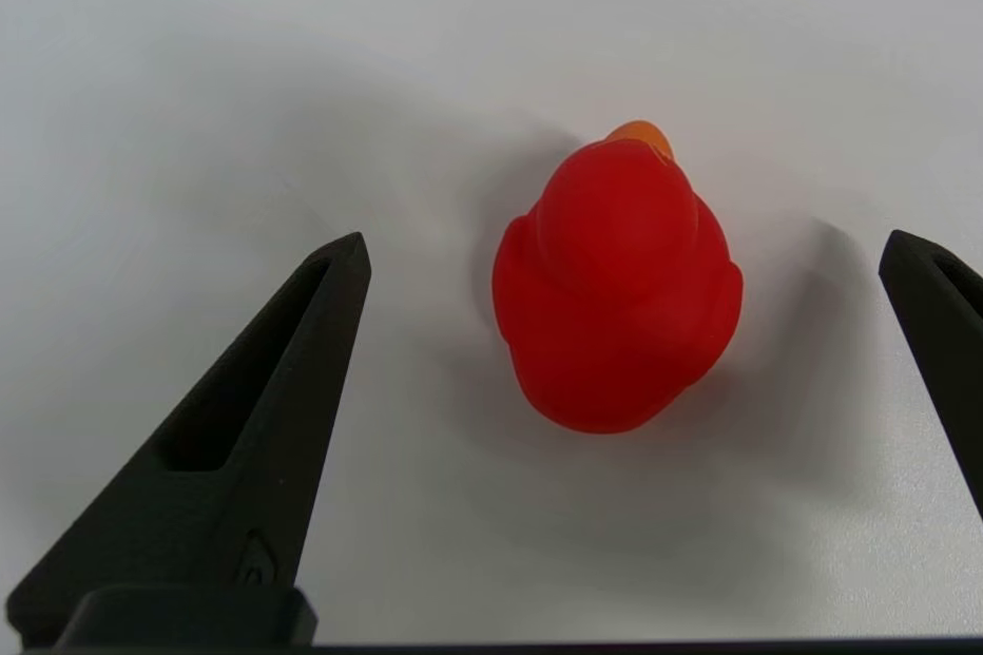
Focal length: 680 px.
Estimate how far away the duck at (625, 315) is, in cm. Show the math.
True size ≈ 4.4 cm
Edge pixels: (544, 188), (677, 396)
Size in the image = √((677 − 544)² + (396 − 188)²) = 247 px
Depth = focal length × true size / size in the image = 680 × 4.4 / 247 = 12.1 cm
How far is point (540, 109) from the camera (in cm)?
15.4
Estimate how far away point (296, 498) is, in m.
0.09
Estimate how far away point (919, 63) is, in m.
0.14
